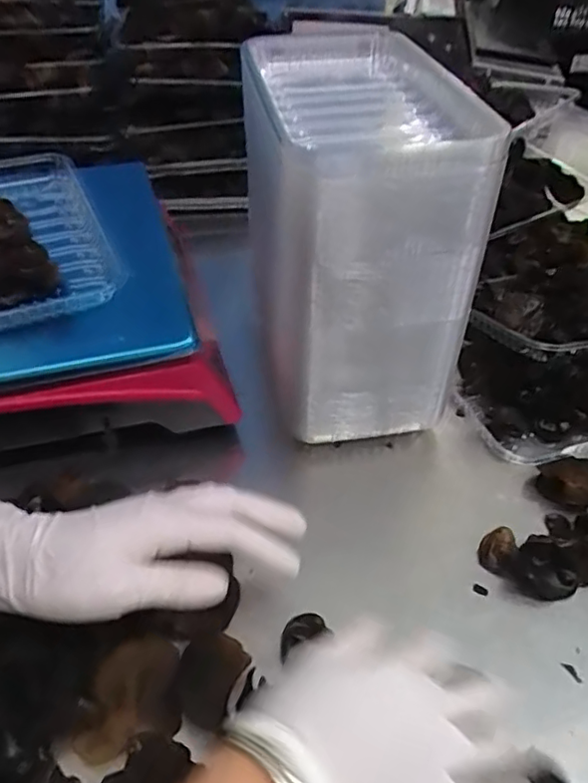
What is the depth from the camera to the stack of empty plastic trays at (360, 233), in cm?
48.8
